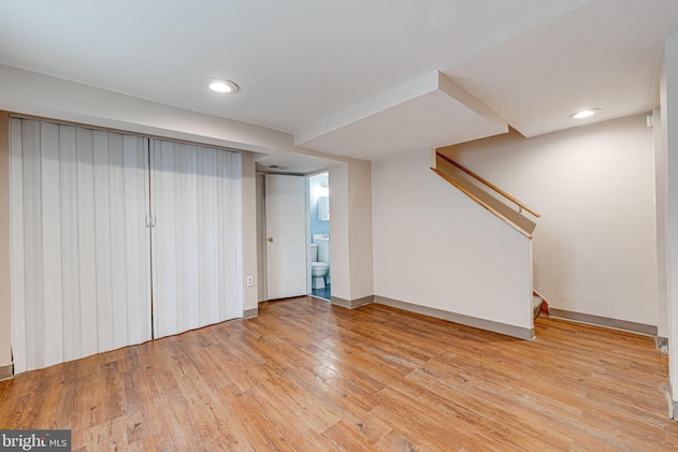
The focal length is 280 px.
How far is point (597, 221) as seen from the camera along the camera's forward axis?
297 cm

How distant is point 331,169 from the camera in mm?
4021

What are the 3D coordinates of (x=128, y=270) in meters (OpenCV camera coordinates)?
(-2.02, 0.42, 2.67)

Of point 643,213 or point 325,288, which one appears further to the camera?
point 325,288

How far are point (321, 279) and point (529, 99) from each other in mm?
3968

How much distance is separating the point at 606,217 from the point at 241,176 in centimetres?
409

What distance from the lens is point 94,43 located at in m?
1.58

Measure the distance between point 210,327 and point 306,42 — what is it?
2964mm

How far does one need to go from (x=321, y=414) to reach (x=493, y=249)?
2316mm

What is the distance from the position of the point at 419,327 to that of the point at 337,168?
2325 mm

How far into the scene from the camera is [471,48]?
1.66 metres

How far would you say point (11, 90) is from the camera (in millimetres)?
1791

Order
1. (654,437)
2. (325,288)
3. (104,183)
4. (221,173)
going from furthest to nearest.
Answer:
(325,288), (221,173), (104,183), (654,437)

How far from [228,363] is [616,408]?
2670 millimetres

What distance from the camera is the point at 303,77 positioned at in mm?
1989

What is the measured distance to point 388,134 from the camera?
2860 millimetres

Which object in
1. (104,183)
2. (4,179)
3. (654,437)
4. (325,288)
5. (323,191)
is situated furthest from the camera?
(323,191)

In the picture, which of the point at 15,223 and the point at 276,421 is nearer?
the point at 276,421

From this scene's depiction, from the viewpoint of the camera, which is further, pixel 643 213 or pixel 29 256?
pixel 643 213

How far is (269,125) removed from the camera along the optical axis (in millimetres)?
2924

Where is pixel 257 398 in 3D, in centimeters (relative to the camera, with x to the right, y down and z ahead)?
(-54, 114, 183)

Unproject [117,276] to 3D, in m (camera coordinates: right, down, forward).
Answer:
(-2.07, 0.47, 2.60)

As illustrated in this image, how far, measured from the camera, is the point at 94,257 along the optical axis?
2491 millimetres
